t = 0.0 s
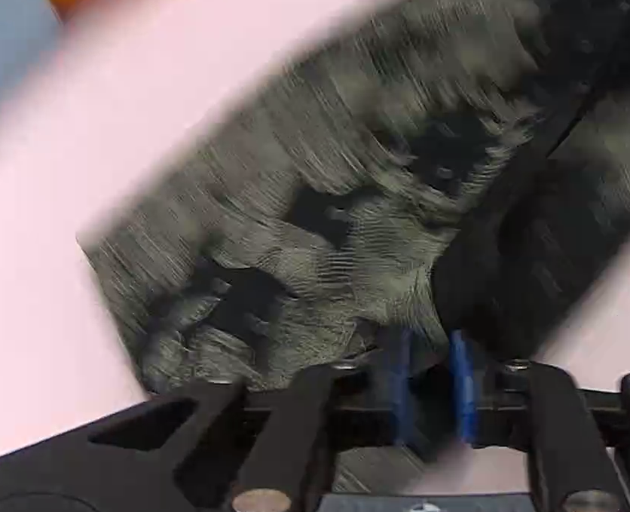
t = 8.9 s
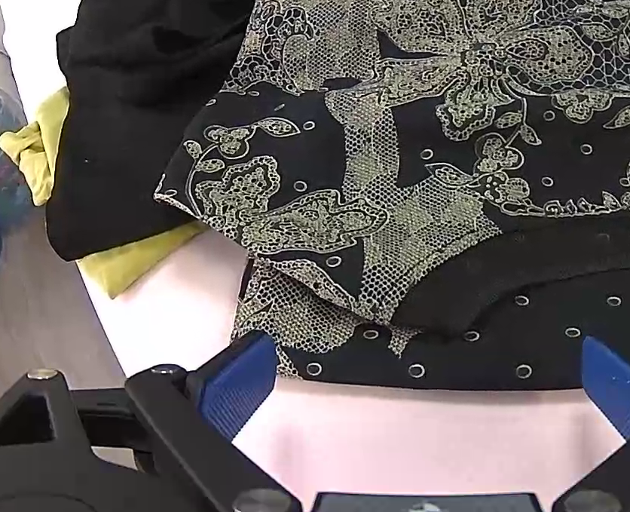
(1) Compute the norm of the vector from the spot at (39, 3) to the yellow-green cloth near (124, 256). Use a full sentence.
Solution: The distance separating the spot at (39, 3) and the yellow-green cloth near (124, 256) is roughly 45.7 cm.
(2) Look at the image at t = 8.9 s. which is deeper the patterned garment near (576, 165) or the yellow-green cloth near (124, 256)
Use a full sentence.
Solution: Measured from the camera, the farther of the patterned garment near (576, 165) and the yellow-green cloth near (124, 256) is the yellow-green cloth.
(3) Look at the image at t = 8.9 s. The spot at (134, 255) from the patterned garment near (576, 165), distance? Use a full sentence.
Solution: The vector from the spot at (134, 255) to the patterned garment near (576, 165) has a length of 19.1 cm.
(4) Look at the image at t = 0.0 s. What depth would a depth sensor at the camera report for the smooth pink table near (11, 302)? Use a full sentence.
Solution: Looking through the camera, the smooth pink table near (11, 302) is about 28.6 cm away.
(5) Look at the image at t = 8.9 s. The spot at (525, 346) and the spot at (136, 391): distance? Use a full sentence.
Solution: The real-world distance between the spot at (525, 346) and the spot at (136, 391) is approximately 12.4 cm.
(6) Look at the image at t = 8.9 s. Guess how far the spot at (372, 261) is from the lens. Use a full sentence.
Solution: By my estimate, the spot at (372, 261) is 18.9 cm from the camera.
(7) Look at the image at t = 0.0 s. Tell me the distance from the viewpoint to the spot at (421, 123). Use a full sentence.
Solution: The spot at (421, 123) is at a depth of 25.1 cm.
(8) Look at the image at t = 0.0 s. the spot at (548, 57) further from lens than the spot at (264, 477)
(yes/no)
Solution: Yes.
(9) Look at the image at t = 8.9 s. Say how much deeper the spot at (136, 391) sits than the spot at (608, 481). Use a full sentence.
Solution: The distance from the camera to the spot at (136, 391) exceeds that to the spot at (608, 481) by 3.1 cm.
